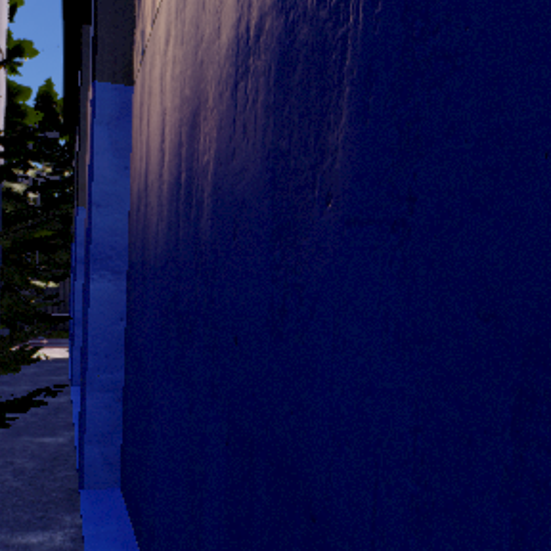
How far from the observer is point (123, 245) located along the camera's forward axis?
7635 millimetres

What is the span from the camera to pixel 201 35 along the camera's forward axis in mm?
3832

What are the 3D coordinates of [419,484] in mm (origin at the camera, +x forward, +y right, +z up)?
(1304, 311, -458)

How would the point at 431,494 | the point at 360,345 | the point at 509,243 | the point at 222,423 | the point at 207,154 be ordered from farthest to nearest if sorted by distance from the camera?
the point at 207,154, the point at 222,423, the point at 360,345, the point at 431,494, the point at 509,243

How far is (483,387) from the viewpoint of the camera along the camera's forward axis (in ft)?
3.75

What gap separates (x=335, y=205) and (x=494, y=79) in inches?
27.0

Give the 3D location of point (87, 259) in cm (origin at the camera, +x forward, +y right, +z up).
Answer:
(752, -234, 18)

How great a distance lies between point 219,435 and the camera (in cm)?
294

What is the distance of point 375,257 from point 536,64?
0.60 metres

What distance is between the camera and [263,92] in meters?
2.57

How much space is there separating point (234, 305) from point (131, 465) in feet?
14.2

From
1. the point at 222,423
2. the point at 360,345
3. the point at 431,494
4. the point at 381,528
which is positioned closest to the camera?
the point at 431,494

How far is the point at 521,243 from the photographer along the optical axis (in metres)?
1.09

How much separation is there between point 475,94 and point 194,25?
3224 millimetres

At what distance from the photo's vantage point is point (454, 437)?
121 cm

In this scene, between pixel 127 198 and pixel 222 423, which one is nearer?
pixel 222 423

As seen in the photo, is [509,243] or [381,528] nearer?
[509,243]

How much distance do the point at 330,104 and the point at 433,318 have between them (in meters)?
0.87

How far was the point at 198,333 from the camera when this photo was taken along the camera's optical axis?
138 inches

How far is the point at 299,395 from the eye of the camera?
6.52ft

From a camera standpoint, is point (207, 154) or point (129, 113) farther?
point (129, 113)

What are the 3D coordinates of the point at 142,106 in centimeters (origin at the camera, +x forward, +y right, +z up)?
(672, -144, 178)

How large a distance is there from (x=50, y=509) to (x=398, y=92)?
6620 mm
